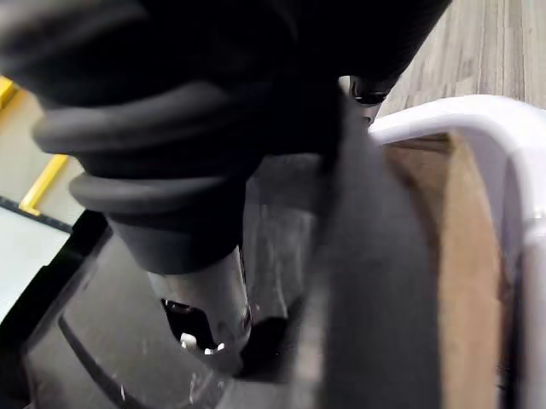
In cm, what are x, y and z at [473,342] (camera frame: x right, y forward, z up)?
(4.8, 6.1, -3.1)

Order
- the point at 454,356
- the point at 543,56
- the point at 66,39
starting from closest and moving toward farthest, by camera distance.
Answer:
the point at 66,39 → the point at 454,356 → the point at 543,56

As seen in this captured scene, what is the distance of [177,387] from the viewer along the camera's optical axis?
0.156 meters

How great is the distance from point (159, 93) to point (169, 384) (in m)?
0.179

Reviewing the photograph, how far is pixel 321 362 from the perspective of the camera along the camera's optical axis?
0.100 meters

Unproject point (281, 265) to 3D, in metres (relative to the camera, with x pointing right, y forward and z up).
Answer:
(0.010, 0.179, -0.036)

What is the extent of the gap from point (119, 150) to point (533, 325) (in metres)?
0.128

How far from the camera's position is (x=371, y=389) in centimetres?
9.9

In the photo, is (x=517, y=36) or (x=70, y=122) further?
(x=517, y=36)

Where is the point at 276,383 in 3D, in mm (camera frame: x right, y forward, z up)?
(4, 108, -71)

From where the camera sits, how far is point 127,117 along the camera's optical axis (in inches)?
1.62

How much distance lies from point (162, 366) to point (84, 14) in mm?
191

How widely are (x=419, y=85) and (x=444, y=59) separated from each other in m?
0.109

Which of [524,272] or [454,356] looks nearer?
[454,356]

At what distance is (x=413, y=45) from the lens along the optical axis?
78mm

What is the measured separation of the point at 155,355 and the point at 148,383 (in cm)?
2.2

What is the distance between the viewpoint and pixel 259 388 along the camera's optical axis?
0.105 metres

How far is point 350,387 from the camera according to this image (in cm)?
9.8

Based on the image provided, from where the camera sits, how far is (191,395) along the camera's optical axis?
0.154m

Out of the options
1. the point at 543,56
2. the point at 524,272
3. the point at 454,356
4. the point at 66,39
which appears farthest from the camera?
the point at 543,56

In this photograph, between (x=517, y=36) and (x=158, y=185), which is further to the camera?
(x=517, y=36)

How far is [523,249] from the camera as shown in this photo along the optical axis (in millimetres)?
93

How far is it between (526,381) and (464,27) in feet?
3.777
